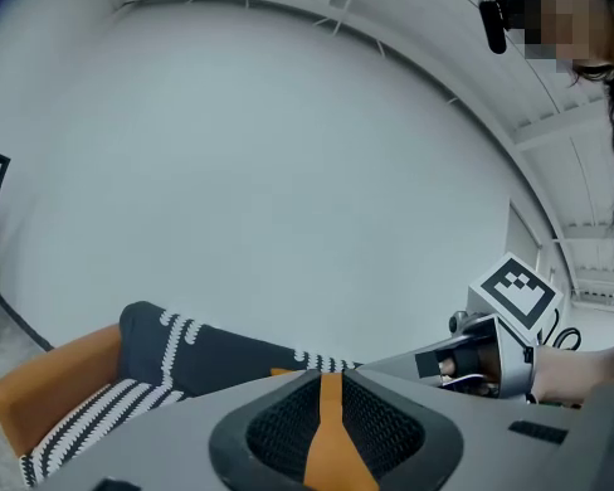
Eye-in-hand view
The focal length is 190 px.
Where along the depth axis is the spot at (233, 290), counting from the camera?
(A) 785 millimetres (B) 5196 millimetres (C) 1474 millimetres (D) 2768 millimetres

A

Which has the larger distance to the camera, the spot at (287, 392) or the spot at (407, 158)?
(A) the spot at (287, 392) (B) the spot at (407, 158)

B

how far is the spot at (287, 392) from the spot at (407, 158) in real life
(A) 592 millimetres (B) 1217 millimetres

B

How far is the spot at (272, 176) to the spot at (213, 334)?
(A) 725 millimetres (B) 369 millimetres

A

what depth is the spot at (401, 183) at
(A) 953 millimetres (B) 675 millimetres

A

